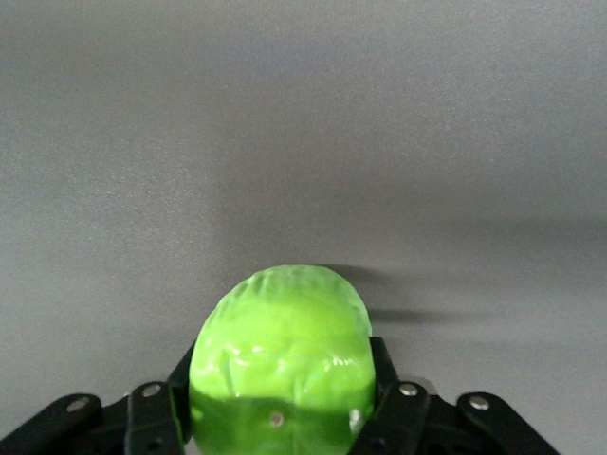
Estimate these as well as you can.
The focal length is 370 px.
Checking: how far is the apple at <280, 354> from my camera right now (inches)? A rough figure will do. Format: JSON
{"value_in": 4}

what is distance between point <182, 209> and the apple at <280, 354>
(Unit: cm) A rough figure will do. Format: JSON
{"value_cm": 10}

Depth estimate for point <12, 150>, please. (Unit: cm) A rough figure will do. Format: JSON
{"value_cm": 18}

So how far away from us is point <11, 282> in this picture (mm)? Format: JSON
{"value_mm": 184}

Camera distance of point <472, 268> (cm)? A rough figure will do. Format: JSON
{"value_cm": 17}

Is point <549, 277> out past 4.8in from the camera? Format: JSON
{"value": true}

